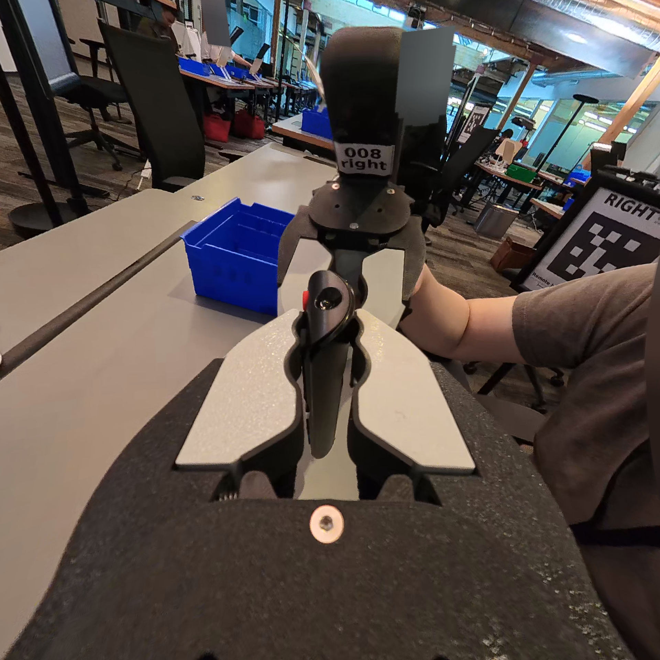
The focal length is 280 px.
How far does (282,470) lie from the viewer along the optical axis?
0.244 feet

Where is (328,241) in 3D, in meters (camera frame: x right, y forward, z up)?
(-0.001, 0.194, 0.062)

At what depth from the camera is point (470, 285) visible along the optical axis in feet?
8.354

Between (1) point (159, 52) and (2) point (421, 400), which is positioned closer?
(2) point (421, 400)

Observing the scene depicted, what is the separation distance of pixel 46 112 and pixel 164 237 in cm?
47.2

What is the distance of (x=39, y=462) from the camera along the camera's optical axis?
0.792 feet

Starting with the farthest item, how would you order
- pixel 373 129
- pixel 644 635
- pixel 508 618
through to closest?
pixel 644 635 → pixel 373 129 → pixel 508 618

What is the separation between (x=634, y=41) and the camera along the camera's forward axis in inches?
156.07

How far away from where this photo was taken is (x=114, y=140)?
2487 millimetres

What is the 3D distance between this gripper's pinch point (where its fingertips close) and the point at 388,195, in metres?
0.114

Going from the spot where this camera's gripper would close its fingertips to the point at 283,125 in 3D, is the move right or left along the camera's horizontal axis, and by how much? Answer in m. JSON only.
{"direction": "left", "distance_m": 0.290}

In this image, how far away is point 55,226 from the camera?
154.7cm

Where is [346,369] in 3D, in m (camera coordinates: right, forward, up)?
(0.025, 0.412, -0.058)

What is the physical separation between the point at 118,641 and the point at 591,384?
45.3 centimetres

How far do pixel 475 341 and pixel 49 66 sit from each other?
39.75 inches

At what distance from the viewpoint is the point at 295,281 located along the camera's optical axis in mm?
177

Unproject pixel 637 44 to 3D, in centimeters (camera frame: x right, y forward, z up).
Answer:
(463.1, 417.0, 429.5)

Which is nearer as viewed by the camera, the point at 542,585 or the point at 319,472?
the point at 542,585

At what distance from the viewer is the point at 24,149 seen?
1344 mm

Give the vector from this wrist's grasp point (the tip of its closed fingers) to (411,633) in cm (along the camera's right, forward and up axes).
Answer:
(1.2, -10.6, -5.0)

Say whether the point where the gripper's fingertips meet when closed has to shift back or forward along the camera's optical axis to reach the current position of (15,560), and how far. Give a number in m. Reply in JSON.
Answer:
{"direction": "forward", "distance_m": 0.053}

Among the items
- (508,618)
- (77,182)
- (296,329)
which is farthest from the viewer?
(77,182)

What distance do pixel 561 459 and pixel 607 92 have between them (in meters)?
7.614

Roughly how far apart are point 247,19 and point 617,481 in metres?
7.587

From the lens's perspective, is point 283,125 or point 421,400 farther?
point 283,125

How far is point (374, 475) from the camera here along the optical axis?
0.242ft

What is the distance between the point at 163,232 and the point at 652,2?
22.674ft
